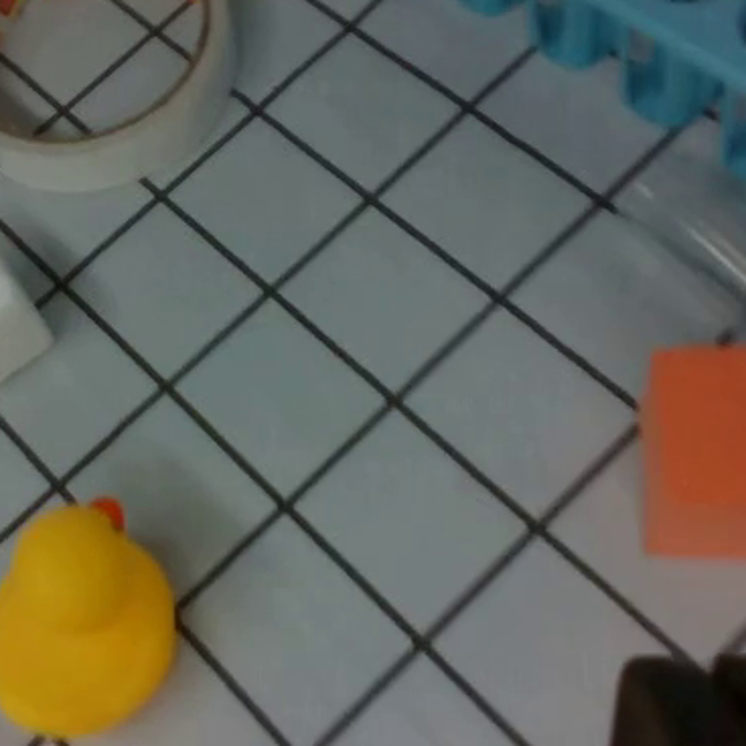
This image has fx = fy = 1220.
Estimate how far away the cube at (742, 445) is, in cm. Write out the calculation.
True span ~ 6.1 cm
Endpoints: (742, 345), (742, 560)
Span in pixels = 560 - 345 = 215 px
Distance from the camera = focal length * true span / span in pixels = 1220 * 6.1 / 215 = 34.6 cm
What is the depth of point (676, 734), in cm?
9.5
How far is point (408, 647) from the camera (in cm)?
35.9
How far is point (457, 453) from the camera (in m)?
0.383
